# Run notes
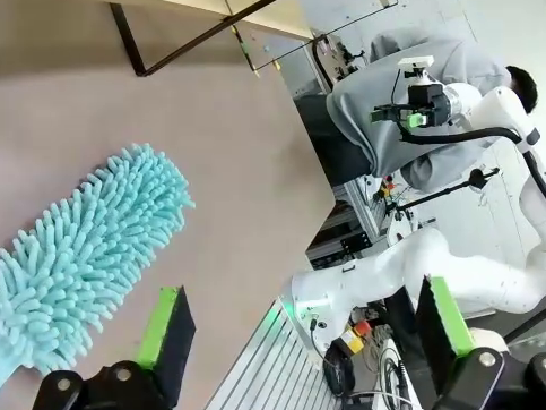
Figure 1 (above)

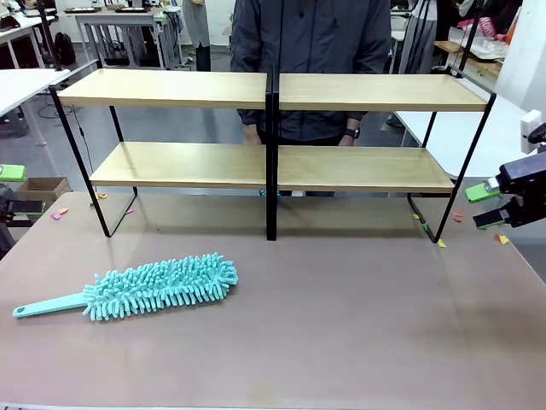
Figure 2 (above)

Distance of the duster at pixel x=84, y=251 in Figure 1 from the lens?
1.2ft.
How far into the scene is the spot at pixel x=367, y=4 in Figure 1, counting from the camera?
8.7ft.
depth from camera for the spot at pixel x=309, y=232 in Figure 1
2.9ft.
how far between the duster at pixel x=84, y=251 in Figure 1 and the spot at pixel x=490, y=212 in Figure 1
12.2ft.
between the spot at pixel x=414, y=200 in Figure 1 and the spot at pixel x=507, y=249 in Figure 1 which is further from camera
The spot at pixel x=507, y=249 in Figure 1.
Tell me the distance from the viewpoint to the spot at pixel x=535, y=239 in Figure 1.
10.9ft.
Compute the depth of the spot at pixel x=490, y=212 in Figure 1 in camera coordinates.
11.1ft.
